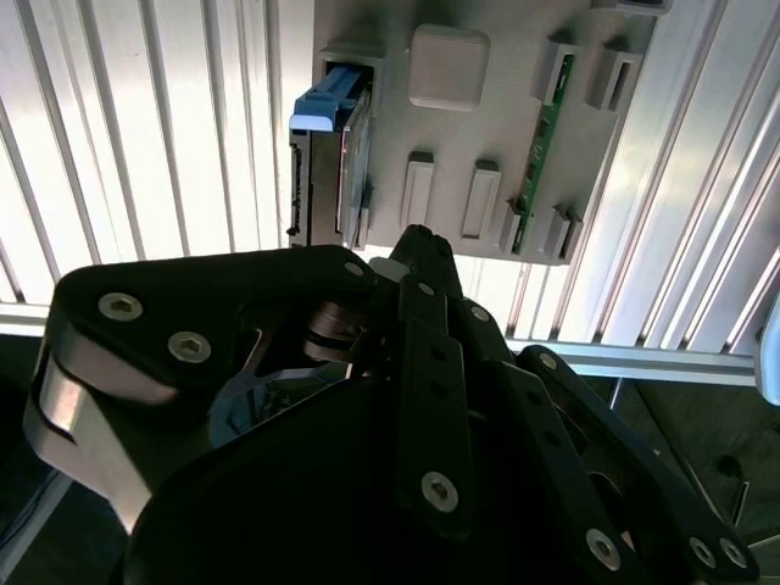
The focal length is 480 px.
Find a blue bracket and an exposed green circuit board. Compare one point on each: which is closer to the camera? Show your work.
Blue bracket: pixel (315, 112), depth ≈ 18.2 cm
Exposed green circuit board: pixel (549, 116), depth ≈ 30.8 cm
Comparison: 18.2 < 30.8
Answer: blue bracket
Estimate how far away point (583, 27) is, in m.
0.295
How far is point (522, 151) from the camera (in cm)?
33.6
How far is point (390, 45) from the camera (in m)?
0.304
